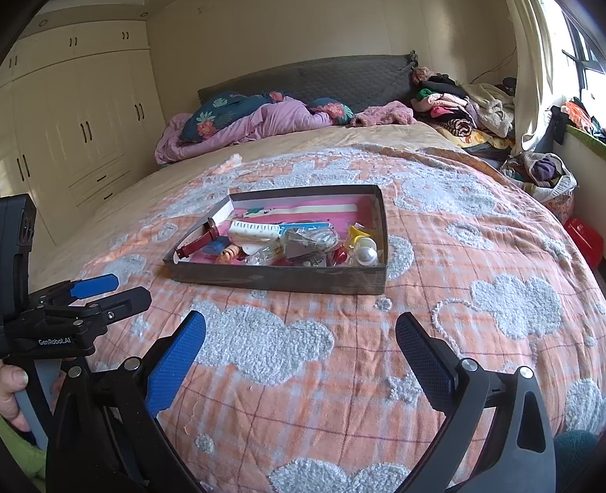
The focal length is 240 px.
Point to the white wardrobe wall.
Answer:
(83, 123)

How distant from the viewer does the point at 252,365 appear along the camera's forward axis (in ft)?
0.668

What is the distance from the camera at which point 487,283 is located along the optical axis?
21.4cm

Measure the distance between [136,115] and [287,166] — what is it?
2521 mm

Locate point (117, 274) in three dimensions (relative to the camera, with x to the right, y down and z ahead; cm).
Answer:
(-37.0, 5.6, 36.4)

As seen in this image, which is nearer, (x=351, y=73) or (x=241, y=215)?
(x=241, y=215)

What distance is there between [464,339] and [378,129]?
122.8 cm

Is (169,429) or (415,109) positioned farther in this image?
(415,109)

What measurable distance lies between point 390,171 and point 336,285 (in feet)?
1.411

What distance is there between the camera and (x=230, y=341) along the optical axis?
22.9cm

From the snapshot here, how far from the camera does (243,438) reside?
145 millimetres

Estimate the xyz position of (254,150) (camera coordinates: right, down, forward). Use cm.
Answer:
(-25.0, -49.5, 113.1)

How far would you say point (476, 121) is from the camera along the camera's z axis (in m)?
1.119

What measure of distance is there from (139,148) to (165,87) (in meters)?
0.873

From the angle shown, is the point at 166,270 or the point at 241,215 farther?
the point at 241,215

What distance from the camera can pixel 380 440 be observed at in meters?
0.127

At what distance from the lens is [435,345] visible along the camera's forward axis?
76 mm

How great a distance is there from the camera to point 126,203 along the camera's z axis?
875 millimetres
